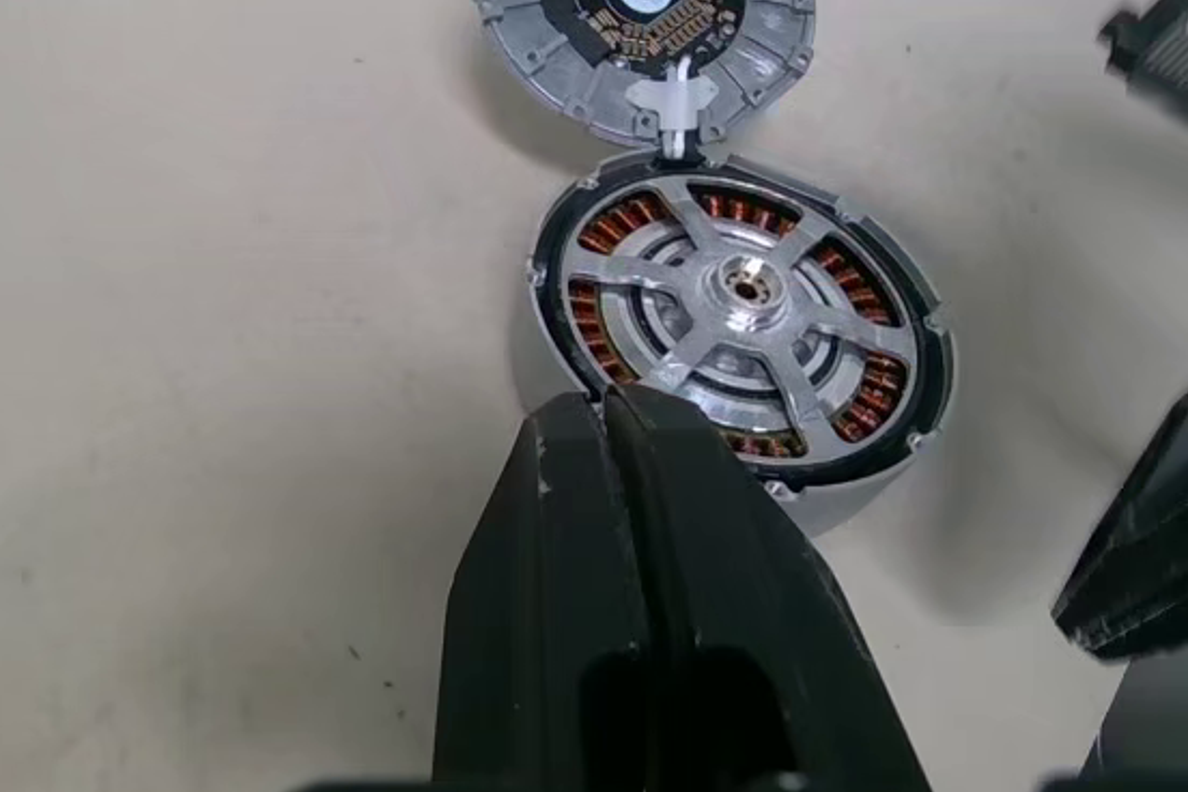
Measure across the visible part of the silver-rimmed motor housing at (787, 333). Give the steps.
True span ≈ 8.2 cm
Edge pixels: (550, 215), (943, 411)
Apparent span = √((943 - 550)² + (411 - 215)²) = 439 px
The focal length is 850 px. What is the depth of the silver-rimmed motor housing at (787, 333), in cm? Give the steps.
Depth = focal length · true span / apparent span = 850 · 8.2 / 439 = 15.9 cm
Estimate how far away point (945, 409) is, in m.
0.154
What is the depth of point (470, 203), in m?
0.203
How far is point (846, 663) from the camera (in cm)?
6.2
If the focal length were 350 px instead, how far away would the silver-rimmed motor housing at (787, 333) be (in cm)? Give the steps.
Depth = focal length · true span / apparent span = 350 · 8.2 / 439 = 6.5 cm
